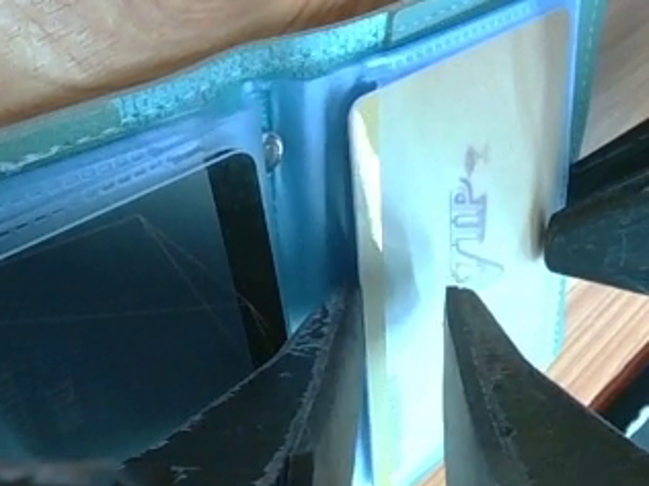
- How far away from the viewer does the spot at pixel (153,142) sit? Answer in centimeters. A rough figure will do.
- 12cm.
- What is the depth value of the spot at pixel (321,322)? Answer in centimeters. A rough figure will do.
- 13cm.
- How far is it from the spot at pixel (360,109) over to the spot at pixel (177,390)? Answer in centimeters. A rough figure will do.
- 5cm.
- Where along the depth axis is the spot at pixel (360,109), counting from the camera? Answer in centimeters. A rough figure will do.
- 13cm.
